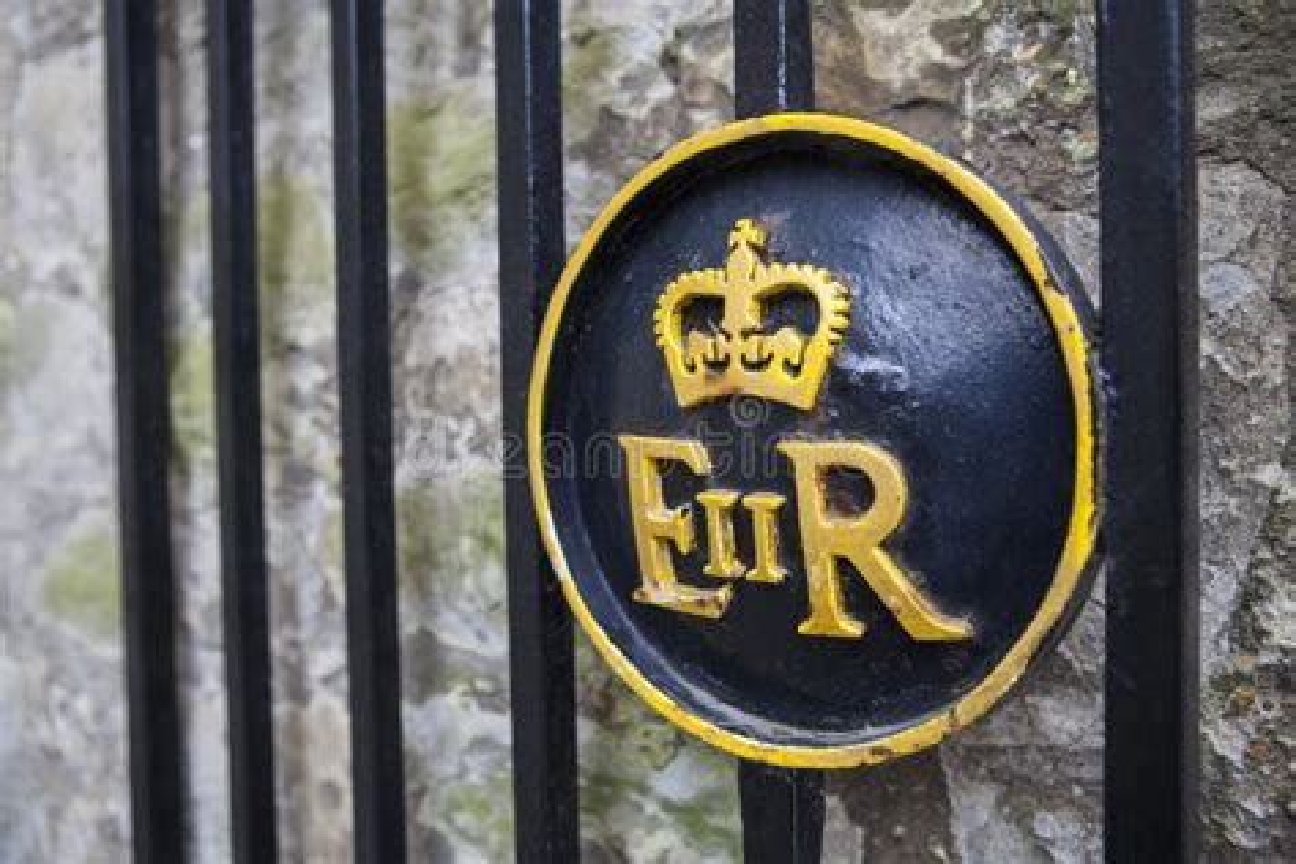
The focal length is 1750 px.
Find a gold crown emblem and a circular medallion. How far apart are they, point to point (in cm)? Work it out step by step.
Gold crown emblem: at (745, 329), depth ≈ 82.6 cm
Circular medallion: at (813, 438), depth ≈ 82.0 cm
Gap in the image plane ≈ 6.1 cm
Depth gap = 82.6 − 82.0 = 0.6 cm
Distance = √(gap in the image plane² + depth gap²) = √(6.1² + 0.6²) = 6.1 cm
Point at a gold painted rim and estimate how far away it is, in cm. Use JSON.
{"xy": [1081, 449], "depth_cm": 75.8}
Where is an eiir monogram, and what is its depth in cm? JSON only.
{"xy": [799, 389], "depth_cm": 81.7}
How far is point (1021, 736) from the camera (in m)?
0.943
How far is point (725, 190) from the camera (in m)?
0.852
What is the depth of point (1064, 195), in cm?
92.5
